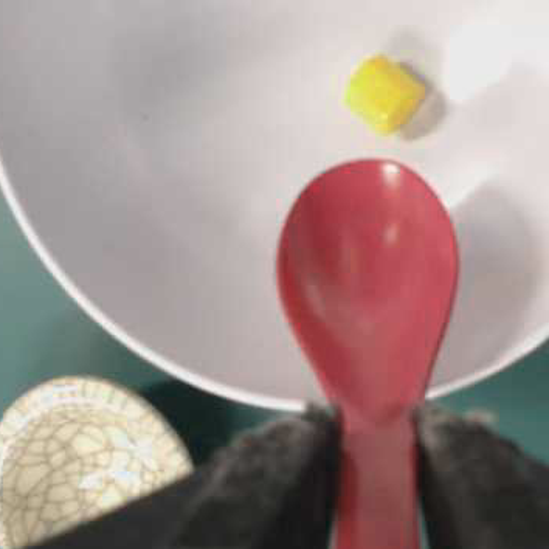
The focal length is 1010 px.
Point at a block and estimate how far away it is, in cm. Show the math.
Pixel: (383, 93)
Edges: (356, 69), (409, 117)
Size in the image = sqrt((409 - 356)^2 + (117 - 69)^2) = 72 px
True size ≈ 1.7 cm
Distance = focal length * true size / size in the image = 1010 * 1.7 / 72 = 23.8 cm
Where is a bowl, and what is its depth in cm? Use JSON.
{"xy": [138, 231], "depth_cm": 24.1}
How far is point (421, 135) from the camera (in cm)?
25.4
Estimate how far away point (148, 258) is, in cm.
23.8
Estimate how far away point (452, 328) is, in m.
0.226
